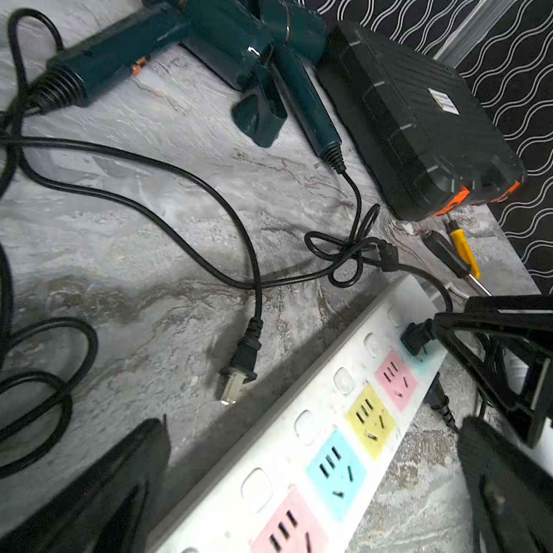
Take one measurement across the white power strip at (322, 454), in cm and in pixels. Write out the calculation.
Real size: about 8.2 cm
Edge pixels: (273, 406), (370, 500)
Apparent size = sqrt((370 - 273)^2 + (500 - 406)^2) = 135 px
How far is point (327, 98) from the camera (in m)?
0.442
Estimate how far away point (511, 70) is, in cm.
60.2
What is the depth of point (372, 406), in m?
0.222
